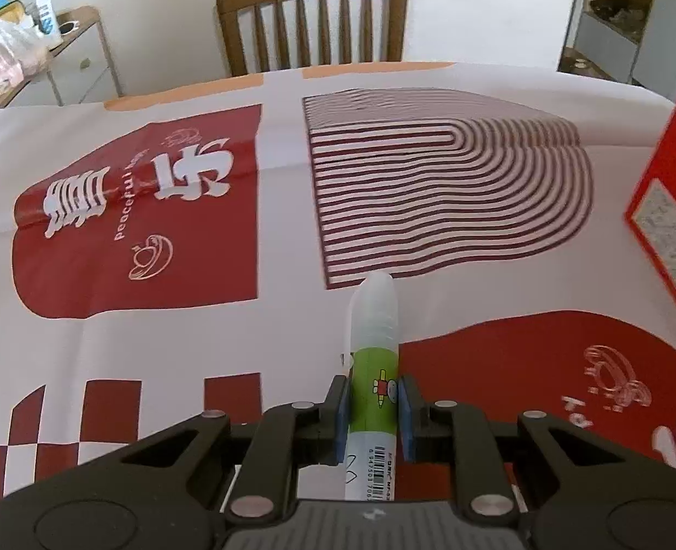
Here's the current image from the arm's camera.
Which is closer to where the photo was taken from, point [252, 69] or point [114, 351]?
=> point [114, 351]
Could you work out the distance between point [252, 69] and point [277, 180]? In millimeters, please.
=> 819 mm
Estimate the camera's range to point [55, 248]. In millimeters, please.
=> 248 mm
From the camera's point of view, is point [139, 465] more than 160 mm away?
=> no
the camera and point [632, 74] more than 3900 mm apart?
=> no
